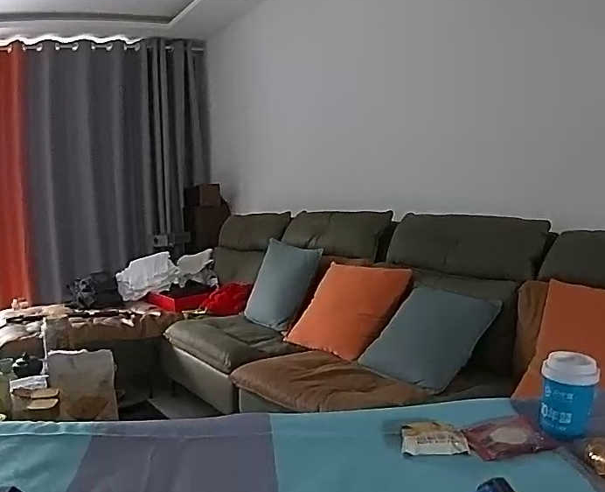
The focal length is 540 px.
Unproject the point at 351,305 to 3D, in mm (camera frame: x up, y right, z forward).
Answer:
(-218, 185, 1997)

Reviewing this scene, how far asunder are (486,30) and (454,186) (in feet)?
2.220

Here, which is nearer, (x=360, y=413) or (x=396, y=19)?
(x=360, y=413)

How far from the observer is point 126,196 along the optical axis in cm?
382.4

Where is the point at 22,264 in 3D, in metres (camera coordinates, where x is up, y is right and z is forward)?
(-0.075, -1.932, 3.376)

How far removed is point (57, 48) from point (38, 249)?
1503mm

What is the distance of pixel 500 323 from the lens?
1600mm

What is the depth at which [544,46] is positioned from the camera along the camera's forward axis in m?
1.770

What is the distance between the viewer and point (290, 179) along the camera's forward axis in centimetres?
321.4

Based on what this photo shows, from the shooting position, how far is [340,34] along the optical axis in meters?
2.781

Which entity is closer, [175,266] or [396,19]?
[396,19]

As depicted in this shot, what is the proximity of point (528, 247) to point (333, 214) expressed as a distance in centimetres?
107.9

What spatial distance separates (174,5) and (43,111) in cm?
119.1

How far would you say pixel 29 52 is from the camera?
11.075 ft

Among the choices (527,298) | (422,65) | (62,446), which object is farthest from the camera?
(422,65)

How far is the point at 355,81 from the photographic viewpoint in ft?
8.830

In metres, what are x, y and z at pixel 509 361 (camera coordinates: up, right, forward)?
(-0.334, 0.648, 1.557)

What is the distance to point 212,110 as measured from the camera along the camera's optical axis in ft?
13.322

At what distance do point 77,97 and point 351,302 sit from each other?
2.736 metres

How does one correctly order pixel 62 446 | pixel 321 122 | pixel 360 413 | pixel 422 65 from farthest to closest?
pixel 321 122 > pixel 422 65 > pixel 360 413 > pixel 62 446

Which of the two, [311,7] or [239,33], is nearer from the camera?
[311,7]

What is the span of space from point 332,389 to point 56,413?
2.617ft

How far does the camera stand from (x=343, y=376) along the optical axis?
163.9 centimetres
